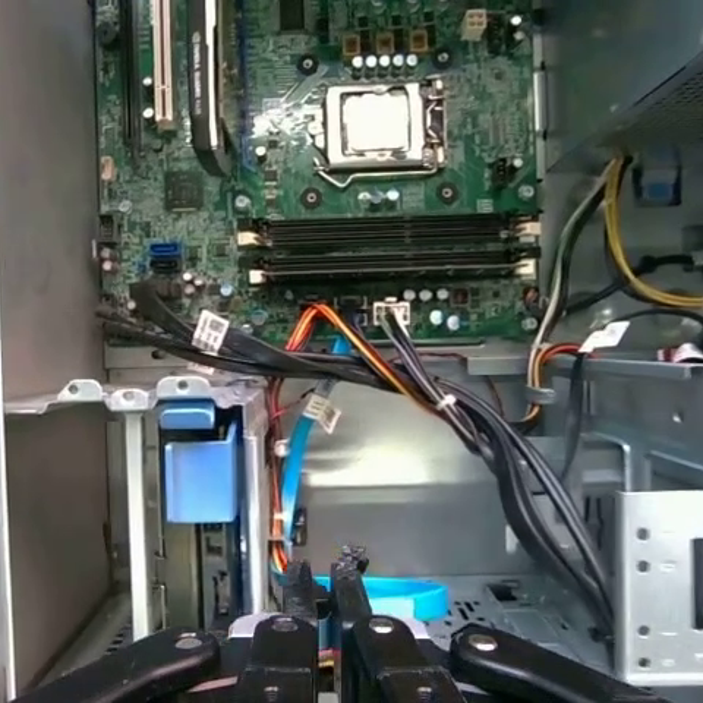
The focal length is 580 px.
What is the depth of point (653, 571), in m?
0.177
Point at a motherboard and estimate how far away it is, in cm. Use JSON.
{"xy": [305, 153], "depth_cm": 32.3}
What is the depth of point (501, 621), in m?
0.301
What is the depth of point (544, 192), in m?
0.328
